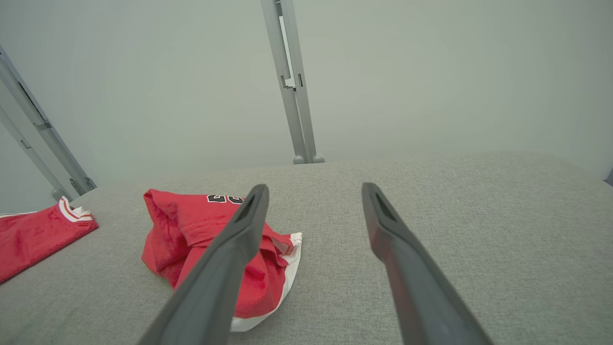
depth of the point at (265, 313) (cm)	19.7
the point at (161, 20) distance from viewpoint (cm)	66.1
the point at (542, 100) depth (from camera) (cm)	60.5
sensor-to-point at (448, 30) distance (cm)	56.2
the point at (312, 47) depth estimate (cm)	63.2
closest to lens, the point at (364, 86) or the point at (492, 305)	point at (492, 305)
